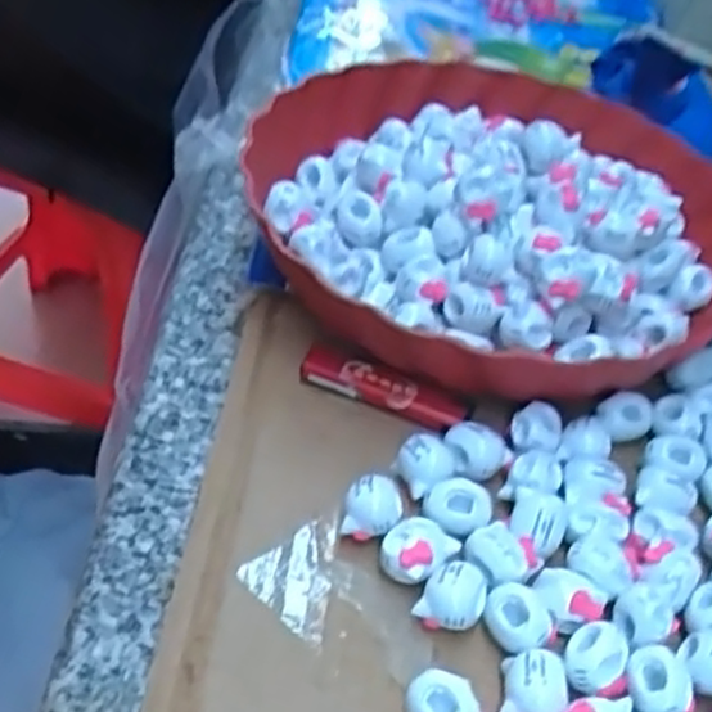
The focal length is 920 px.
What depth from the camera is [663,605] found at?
309mm

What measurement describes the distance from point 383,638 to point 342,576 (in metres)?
0.029

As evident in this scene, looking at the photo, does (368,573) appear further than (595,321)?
No

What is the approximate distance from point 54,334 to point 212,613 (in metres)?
1.246

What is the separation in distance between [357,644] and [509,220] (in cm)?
19.7

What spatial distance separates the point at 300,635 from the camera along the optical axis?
0.311 m

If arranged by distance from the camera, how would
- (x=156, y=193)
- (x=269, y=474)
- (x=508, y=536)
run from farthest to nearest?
(x=156, y=193) → (x=269, y=474) → (x=508, y=536)

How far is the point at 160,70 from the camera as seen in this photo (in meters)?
0.900

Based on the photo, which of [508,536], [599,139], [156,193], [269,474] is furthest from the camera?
[156,193]

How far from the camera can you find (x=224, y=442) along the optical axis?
0.381 m

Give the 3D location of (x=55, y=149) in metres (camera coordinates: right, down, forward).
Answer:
(-0.299, -0.201, 0.962)

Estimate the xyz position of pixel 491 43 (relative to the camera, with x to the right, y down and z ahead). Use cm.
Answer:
(9.6, -21.7, 67.7)

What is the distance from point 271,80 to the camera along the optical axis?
57.6 cm

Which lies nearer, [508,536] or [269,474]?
[508,536]

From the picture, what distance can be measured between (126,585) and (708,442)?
9.68 inches

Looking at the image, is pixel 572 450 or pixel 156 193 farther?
pixel 156 193

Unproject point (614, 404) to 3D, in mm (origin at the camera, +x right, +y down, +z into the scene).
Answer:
(112, 21, 392)

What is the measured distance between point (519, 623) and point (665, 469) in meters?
0.104

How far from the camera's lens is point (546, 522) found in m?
0.335

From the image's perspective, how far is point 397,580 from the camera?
322 millimetres

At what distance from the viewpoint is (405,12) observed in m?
0.704

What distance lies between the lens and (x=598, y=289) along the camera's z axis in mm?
384

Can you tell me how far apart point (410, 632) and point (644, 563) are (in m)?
0.093
